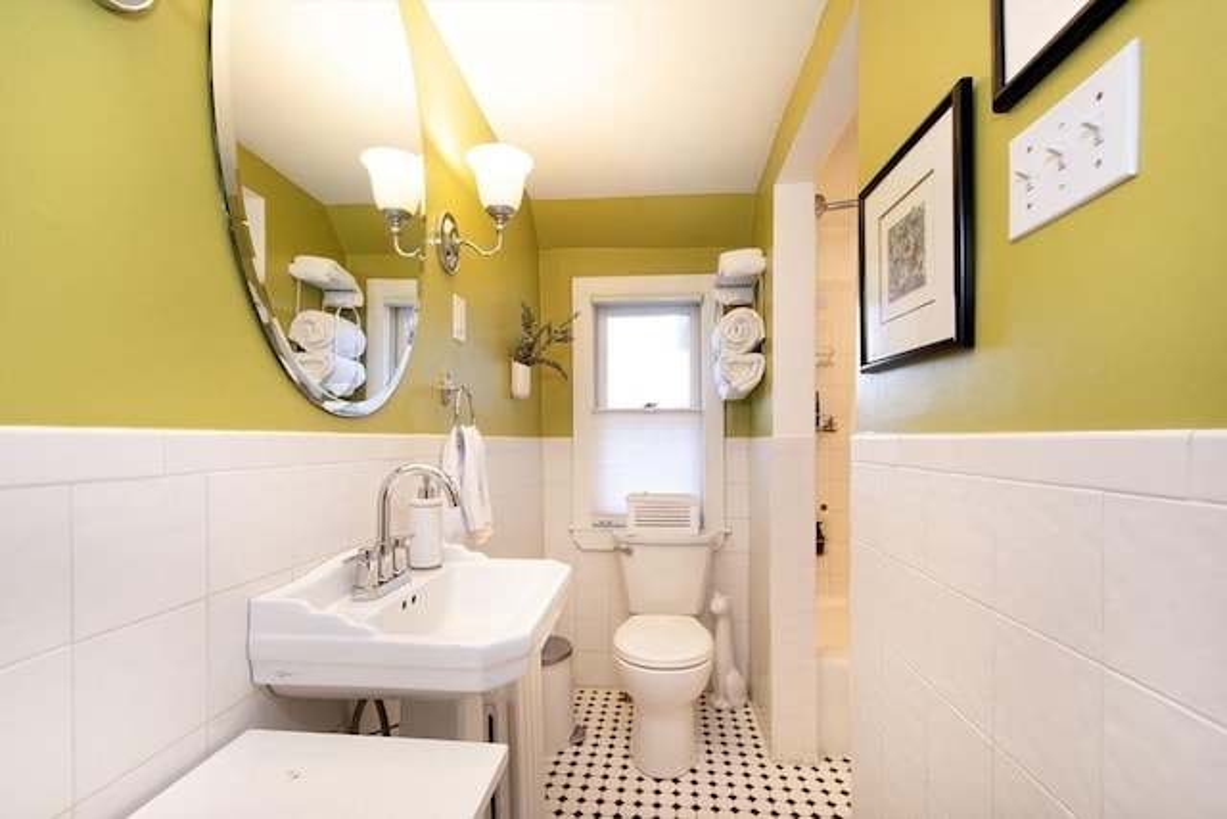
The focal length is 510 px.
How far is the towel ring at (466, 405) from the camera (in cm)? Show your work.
Edges: (461, 384), (466, 425)
True size ≈ 13.0 cm
Size in pixels = √((466 - 461)² + (425 - 384)²) = 41 px
Depth = focal length × true size / size in pixels = 510 × 13.0 / 41 = 161.7 cm
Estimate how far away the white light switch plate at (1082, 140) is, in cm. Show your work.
Edges: (1137, 39), (1010, 240)
True size ≈ 23.9 cm
Size in pixels = √((1137 - 1010)² + (240 - 39)²) = 238 px
Depth = focal length × true size / size in pixels = 510 × 23.9 / 238 = 51.2 cm
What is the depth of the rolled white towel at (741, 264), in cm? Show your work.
Edges: (717, 263), (766, 261)
True size ≈ 20.1 cm
Size in pixels = √((766 - 717)² + (263 - 261)²) = 49 px
Depth = focal length × true size / size in pixels = 510 × 20.1 / 49 = 209.2 cm
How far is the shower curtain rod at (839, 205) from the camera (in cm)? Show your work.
Edges: (814, 204), (858, 206)
True size ≈ 16.9 cm
Size in pixels = √((858 - 814)² + (206 - 204)²) = 44 px
Depth = focal length × true size / size in pixels = 510 × 16.9 / 44 = 195.9 cm
